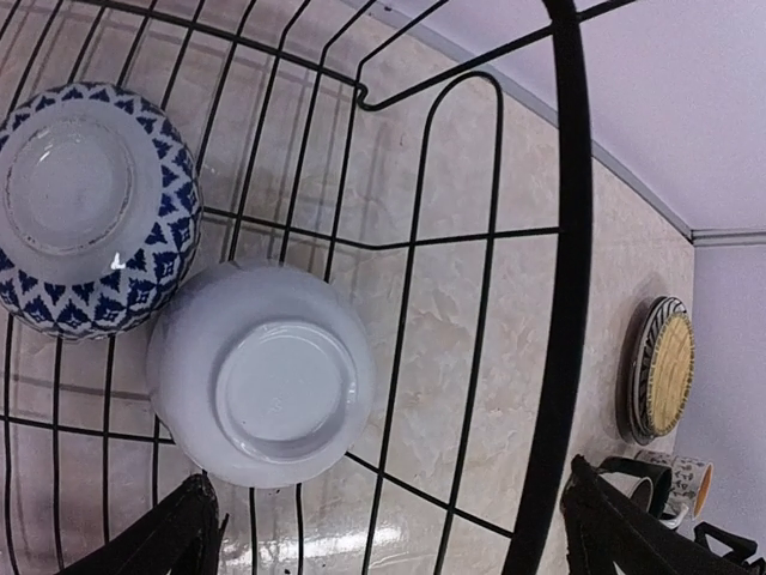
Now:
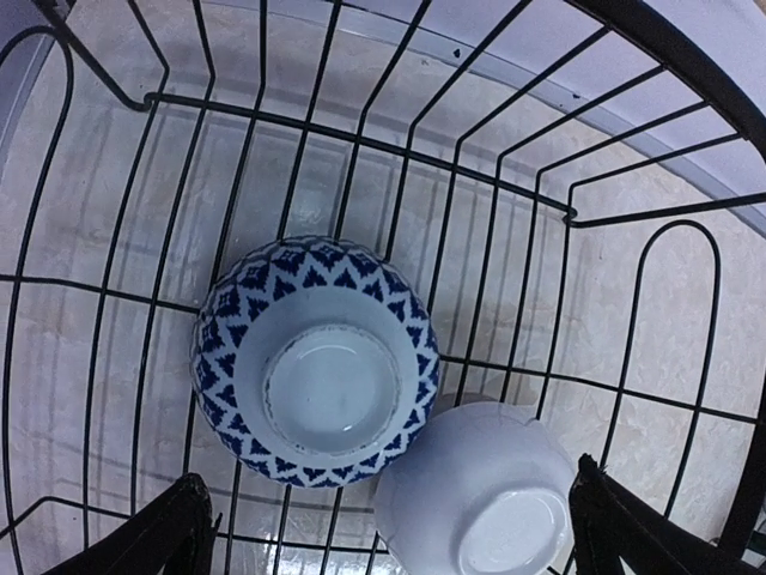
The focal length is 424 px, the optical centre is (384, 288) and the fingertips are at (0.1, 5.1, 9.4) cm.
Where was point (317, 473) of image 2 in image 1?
[58, 292]
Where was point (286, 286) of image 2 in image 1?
[48, 101]
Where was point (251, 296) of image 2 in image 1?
[19, 113]
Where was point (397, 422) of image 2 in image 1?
[136, 229]
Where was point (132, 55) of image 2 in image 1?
out of view
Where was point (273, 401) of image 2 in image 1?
[12, 190]
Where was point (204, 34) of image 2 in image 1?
out of view
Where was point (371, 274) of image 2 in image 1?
[127, 95]
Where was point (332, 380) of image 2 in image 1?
[71, 177]
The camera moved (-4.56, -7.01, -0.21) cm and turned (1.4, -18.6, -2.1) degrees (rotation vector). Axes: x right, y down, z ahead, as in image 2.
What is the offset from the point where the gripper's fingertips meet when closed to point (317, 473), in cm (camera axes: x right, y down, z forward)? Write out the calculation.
In image 1: (58, 292)
Lens distortion: too large to triangulate
Depth ≈ 15.2 cm
Right of the camera ≈ -2.6 cm
Down from the camera ≈ 7.1 cm
From the fingertips = (right, down, depth) - fingertips = (-2.6, 7.1, 15.2) - (0.1, 5.1, 9.4) = (-2.7, 2.0, 5.8) cm
Between the fingers? no
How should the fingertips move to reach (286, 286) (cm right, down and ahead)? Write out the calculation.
In image 1: (48, 101)
Lens distortion: too large to triangulate
Depth ≈ 15.0 cm
Right of the camera = (x - centre x) * depth / focal length = (286 - 384) * 15.0 / 424 = -3.5 cm
Down from the camera = (y - centre y) * depth / focal length = (286 - 288) * 15.0 / 424 = -0.1 cm
From the fingertips = (right, down, depth) - fingertips = (-3.5, -0.1, 15.0) - (0.1, 5.1, 9.4) = (-3.6, -5.2, 5.6) cm
Between the fingers? no
